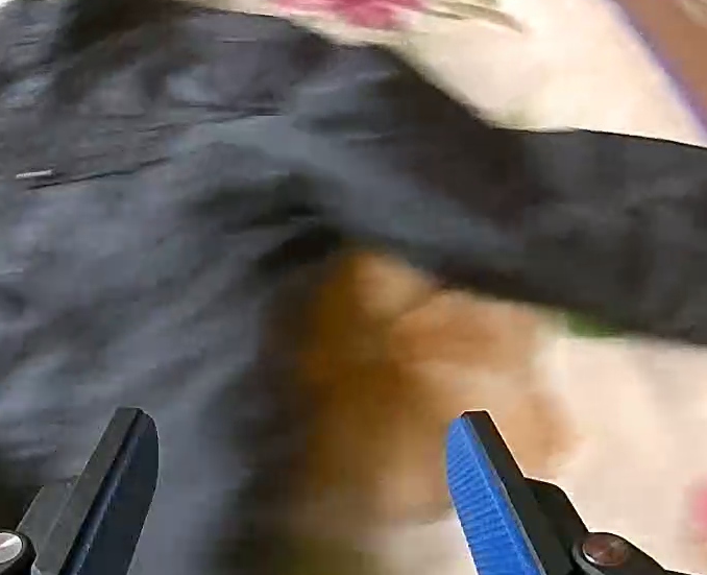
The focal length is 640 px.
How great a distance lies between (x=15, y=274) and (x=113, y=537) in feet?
0.849

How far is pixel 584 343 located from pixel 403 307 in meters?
0.086

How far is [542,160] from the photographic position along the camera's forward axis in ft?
1.203

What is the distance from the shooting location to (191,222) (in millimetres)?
316

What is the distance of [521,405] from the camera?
0.868 ft

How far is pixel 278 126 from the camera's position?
1.127ft

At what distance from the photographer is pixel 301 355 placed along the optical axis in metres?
0.267

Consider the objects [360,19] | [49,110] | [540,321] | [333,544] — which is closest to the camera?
[333,544]

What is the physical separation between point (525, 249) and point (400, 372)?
0.290 feet

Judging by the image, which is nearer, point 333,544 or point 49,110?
point 333,544

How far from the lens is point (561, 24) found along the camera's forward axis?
49.2 centimetres

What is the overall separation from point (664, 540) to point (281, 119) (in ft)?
0.933

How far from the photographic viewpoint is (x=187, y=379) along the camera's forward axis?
247 millimetres

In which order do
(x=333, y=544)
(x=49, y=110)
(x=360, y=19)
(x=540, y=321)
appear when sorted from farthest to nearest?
(x=360, y=19) → (x=49, y=110) → (x=540, y=321) → (x=333, y=544)

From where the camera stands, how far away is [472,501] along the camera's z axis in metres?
0.101

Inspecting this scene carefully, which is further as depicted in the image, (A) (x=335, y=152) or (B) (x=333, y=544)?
(A) (x=335, y=152)

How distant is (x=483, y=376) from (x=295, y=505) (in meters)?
0.100

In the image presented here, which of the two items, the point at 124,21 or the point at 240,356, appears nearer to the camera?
the point at 240,356

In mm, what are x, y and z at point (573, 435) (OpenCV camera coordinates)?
(90, 61, 252)

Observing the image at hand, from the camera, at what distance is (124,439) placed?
0.337 ft

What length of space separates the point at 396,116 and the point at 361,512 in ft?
0.744

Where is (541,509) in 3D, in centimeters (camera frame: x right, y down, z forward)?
(2.7, 3.2, 8.7)

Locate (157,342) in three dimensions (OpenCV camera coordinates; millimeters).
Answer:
(-82, 24, 265)
